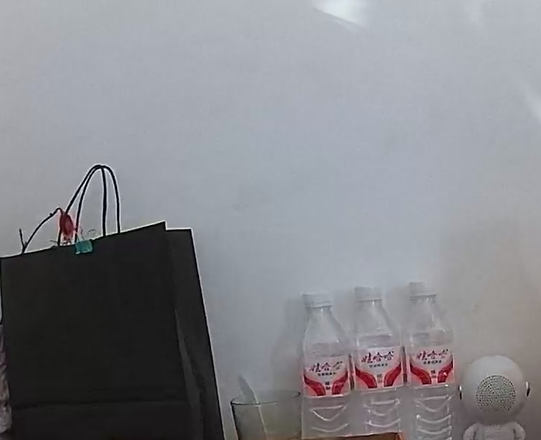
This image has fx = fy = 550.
The depth of the surface at 5,199 is 77.3 cm.
The estimated distance from the surface at 5,199 to the surface at 390,42 is 58.7 cm.
The surface at 270,406 appears at a camera distance of 62.0 cm.
From the look of it, the surface at 388,45 is 70.2 cm from the camera.
Seen from the camera, the surface at 390,42 lies at a depth of 70.2 cm.
